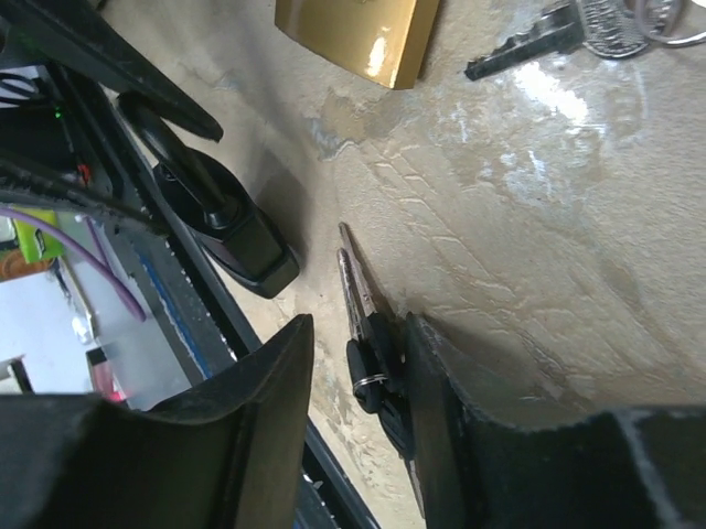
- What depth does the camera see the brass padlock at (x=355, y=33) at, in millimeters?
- 111 mm.
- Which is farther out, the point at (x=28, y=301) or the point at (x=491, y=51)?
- The point at (x=28, y=301).
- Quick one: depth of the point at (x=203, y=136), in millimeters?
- 148 mm.
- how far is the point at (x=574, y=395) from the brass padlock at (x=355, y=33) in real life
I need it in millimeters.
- 110 mm.
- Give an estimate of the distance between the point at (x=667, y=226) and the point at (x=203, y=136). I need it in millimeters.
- 136 mm.
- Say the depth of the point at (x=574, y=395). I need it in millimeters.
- 114 mm.
